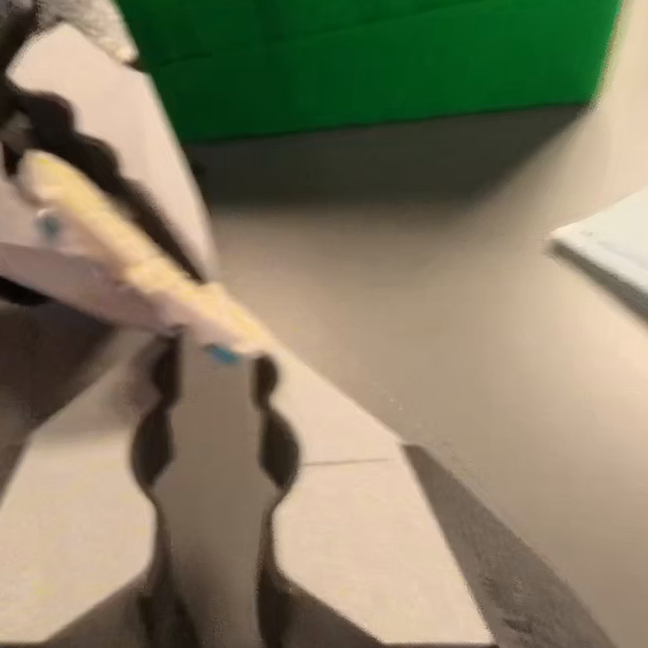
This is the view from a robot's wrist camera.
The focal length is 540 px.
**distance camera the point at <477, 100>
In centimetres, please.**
approx. 27.6 cm

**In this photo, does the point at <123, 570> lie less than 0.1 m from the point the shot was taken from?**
yes

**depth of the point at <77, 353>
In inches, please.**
approx. 9.4 in

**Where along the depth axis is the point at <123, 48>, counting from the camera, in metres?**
approx. 0.149 m

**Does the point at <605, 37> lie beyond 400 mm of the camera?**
no

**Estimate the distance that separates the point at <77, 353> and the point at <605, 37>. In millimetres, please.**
approx. 251 mm

